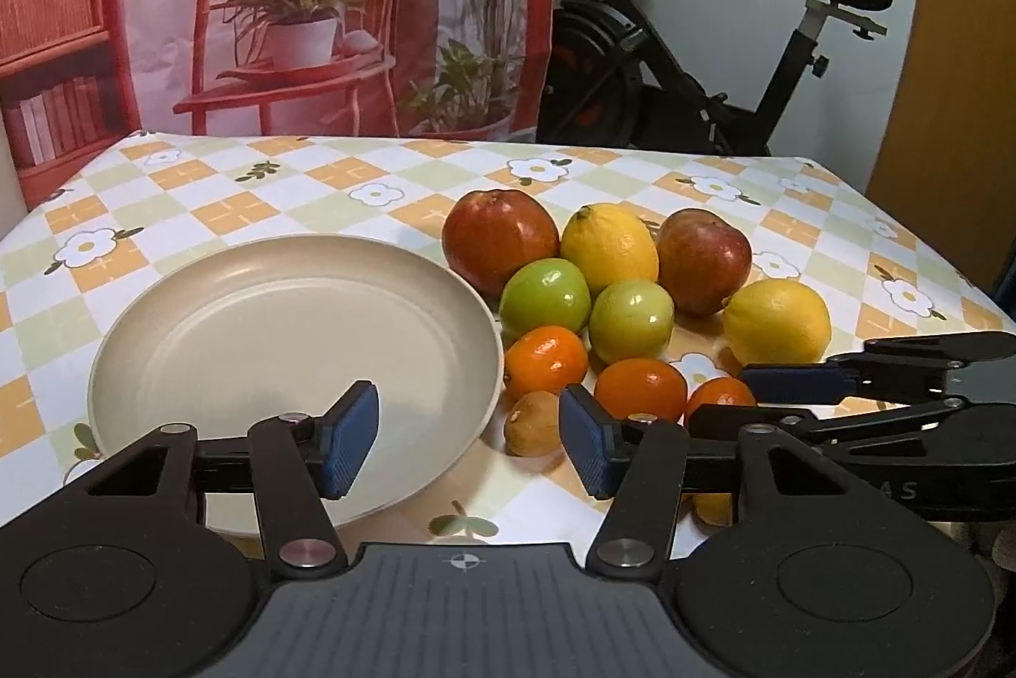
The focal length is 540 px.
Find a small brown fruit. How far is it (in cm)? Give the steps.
Pixel: (533, 425)
Edges: (529, 392), (533, 457)
Size in pixels = sqrt((533 - 529)**2 + (457 - 392)**2) = 65 px
Actual size ~ 2.8 cm
Distance = focal length * actual size / size in pixels = 540 * 2.8 / 65 = 23.3 cm
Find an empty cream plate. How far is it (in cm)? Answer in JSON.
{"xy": [260, 328], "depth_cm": 27.4}
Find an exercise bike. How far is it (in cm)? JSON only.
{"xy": [664, 67], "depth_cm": 124.1}
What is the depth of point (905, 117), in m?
0.650
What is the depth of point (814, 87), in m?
1.197
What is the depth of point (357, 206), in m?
0.411
